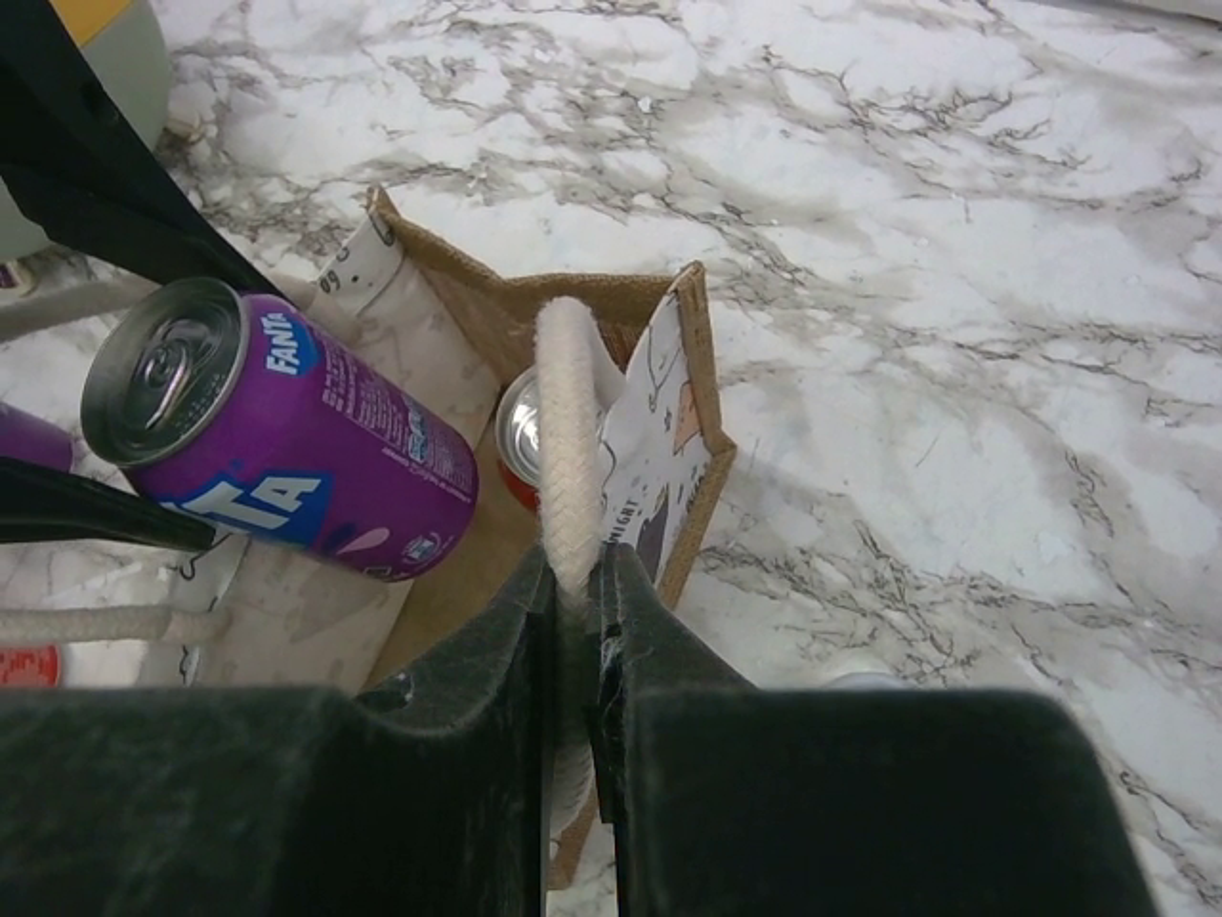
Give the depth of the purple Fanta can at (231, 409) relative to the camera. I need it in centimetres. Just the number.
18.3
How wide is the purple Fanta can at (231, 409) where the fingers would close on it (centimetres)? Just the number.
5.9
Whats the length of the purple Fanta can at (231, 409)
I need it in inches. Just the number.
4.8
